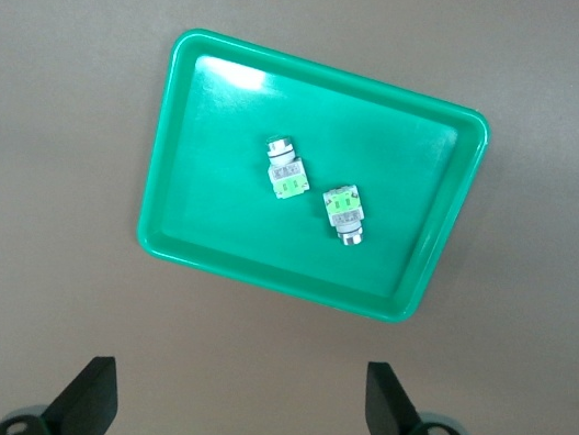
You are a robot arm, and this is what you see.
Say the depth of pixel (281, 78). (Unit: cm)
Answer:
Approximately 46 centimeters.
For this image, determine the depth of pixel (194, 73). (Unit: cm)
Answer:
Pixel (194, 73) sits about 45 centimeters away.
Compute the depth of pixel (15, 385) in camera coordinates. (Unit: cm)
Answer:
57 centimeters from the camera.
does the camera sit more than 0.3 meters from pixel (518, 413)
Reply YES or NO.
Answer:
YES
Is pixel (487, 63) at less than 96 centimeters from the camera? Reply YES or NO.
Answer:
YES
